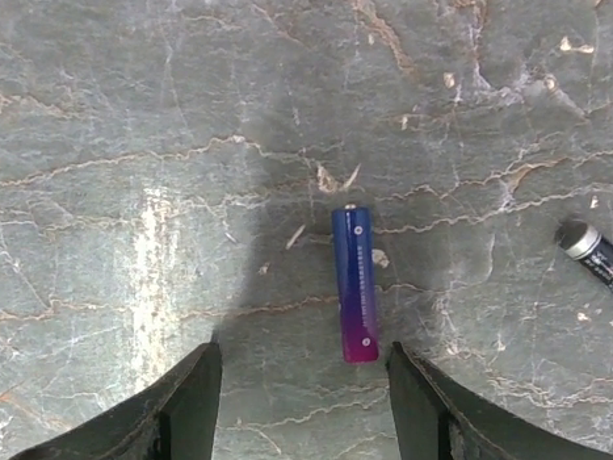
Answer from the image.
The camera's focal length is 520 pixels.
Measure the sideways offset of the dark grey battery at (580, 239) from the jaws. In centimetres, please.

right by 7.4cm

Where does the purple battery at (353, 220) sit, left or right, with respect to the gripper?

right

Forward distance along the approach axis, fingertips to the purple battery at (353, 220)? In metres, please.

approx. 0.022m

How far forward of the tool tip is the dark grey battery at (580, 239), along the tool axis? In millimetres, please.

approx. 16mm

